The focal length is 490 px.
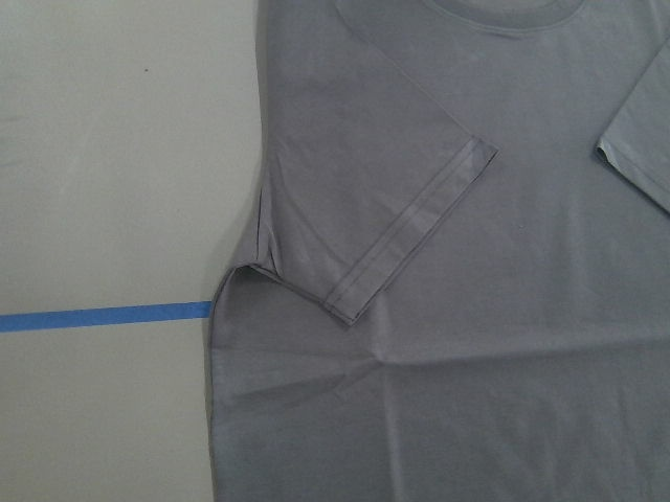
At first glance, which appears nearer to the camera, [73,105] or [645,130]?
[73,105]

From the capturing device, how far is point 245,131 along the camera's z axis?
33.5 centimetres

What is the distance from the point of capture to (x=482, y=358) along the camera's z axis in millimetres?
323

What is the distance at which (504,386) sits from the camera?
32.1 cm

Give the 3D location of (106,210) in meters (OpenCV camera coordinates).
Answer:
(-0.144, -0.027, 0.306)

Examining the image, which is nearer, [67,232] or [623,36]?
[67,232]

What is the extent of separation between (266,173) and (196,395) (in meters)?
0.149

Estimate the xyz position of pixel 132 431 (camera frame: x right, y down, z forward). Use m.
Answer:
(-0.116, 0.101, 0.278)

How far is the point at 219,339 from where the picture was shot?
297 millimetres

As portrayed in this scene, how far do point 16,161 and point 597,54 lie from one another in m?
0.444

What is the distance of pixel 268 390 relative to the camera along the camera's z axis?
0.967 feet

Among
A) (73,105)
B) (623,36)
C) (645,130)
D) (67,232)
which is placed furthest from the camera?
(623,36)

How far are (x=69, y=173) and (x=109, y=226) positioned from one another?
4.4 cm

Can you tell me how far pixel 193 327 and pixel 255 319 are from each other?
38 millimetres

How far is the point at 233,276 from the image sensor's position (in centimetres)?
30.7

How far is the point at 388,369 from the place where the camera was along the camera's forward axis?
0.310 metres

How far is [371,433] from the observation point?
0.983ft

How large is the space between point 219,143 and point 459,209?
173mm

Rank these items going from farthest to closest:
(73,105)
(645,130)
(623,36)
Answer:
1. (623,36)
2. (645,130)
3. (73,105)

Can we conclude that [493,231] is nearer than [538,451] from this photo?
No

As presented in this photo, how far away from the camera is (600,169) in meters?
0.376

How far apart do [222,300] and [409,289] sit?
0.122 metres

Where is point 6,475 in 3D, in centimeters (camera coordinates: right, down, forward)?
(-17.8, 12.0, 26.2)
